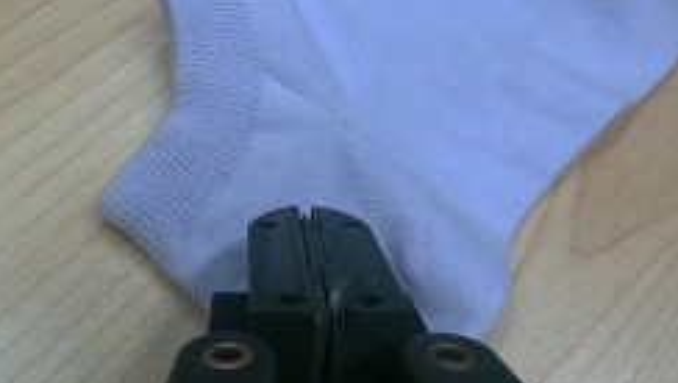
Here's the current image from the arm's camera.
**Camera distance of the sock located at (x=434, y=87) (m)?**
Roughly 0.141m.

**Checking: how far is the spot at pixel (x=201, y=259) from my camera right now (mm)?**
Maybe 96mm.

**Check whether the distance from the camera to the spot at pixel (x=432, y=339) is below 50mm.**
no

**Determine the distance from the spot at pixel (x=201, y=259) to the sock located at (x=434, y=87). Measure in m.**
Close to 0.071m.

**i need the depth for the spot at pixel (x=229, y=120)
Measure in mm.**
It's 108mm away.

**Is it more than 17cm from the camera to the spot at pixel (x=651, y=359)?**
no

